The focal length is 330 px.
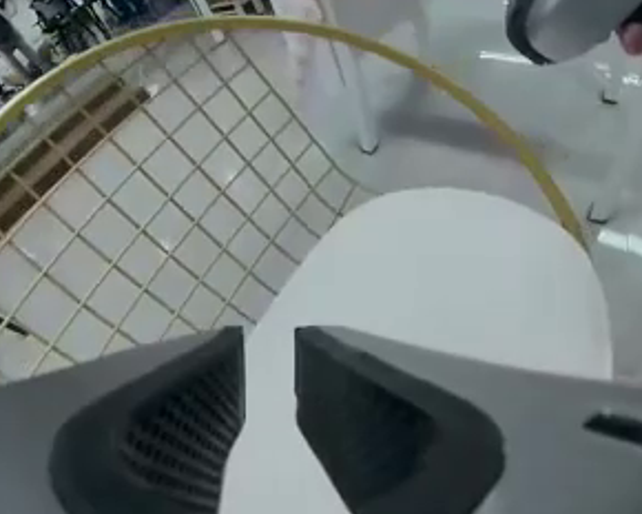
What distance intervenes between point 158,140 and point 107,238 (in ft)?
2.06

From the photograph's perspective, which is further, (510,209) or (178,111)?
(178,111)

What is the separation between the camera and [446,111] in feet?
3.60

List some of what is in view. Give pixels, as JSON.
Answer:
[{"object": "cushion", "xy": [450, 273]}]

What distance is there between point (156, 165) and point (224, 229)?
0.67 metres

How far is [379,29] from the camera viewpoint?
89.1cm

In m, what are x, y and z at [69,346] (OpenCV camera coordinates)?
(-0.887, 0.377, 1.042)

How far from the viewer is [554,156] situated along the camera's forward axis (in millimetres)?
898

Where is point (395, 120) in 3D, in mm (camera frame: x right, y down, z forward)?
(280, -479, 1140)

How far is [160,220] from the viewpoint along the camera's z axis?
1.22 meters

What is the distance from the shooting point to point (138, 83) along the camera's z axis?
2044 mm

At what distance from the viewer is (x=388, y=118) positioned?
1157 mm

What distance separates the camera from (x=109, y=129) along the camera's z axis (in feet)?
5.89

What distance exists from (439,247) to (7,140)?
297.7cm

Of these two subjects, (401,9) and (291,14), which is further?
(401,9)

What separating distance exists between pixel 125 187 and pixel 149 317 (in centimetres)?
72.7

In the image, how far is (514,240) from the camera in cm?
29.9

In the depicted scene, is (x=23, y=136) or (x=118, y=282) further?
(x=23, y=136)
